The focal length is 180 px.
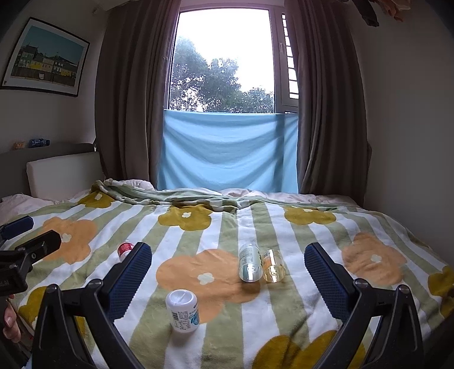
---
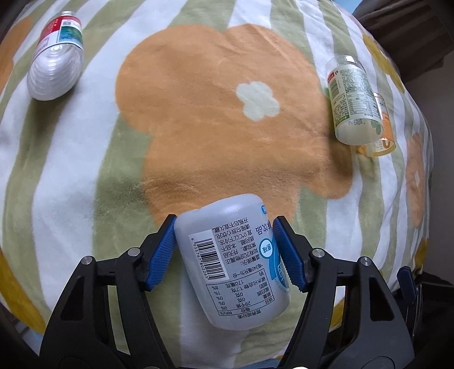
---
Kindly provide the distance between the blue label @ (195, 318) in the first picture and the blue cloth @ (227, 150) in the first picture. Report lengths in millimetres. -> approximately 1174 millimeters
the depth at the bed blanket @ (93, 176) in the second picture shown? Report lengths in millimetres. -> approximately 116 millimeters
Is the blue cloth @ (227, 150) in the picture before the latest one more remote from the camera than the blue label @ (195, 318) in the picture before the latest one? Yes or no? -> yes
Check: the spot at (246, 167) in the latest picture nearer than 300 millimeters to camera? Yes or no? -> yes
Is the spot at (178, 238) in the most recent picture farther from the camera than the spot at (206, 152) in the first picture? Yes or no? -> no
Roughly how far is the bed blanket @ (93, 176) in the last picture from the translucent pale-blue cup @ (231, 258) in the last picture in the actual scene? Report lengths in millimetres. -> approximately 126 millimeters
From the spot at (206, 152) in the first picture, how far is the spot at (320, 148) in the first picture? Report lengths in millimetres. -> approximately 804 millimeters
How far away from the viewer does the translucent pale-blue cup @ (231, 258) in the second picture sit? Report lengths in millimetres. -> approximately 91 millimeters
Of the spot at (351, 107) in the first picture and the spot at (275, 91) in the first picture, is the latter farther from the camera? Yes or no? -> yes
